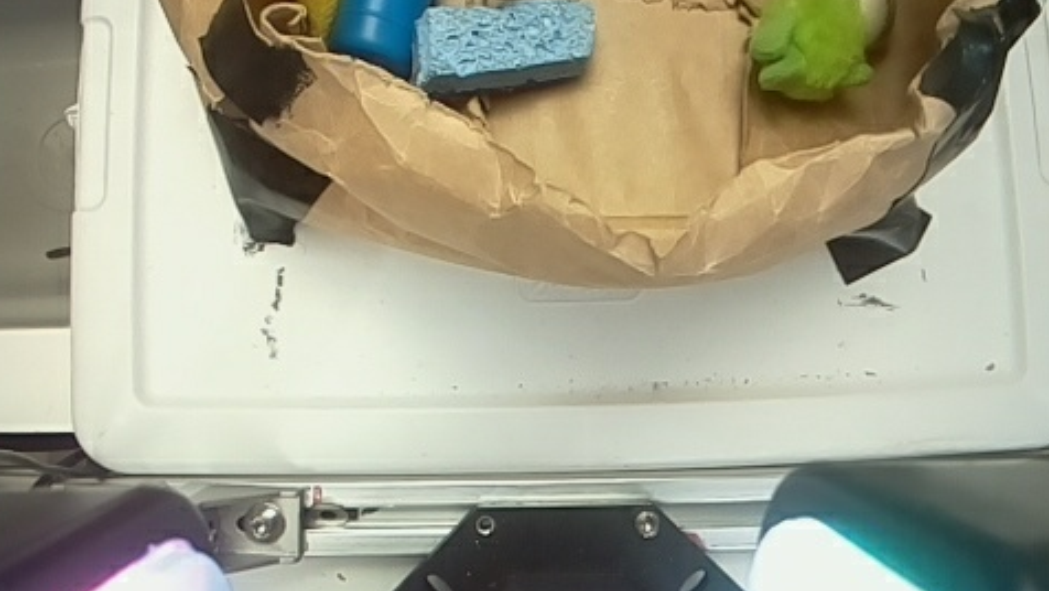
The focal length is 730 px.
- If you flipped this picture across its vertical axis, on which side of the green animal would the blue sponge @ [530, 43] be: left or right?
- right
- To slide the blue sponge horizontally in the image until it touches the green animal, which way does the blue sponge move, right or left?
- right
